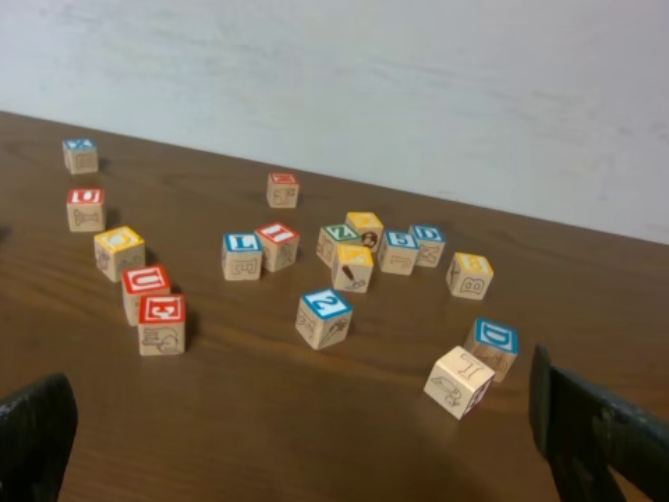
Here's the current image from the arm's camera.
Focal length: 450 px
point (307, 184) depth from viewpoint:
22.9 inches
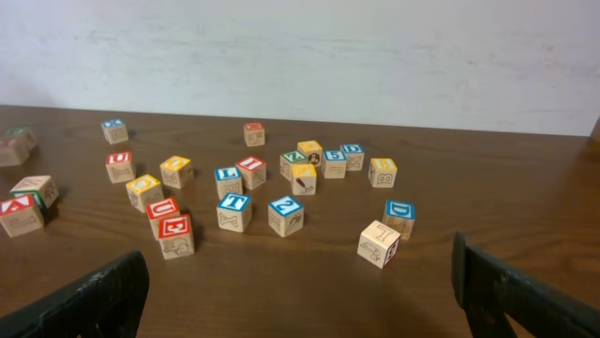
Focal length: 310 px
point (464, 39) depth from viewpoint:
21.0 inches
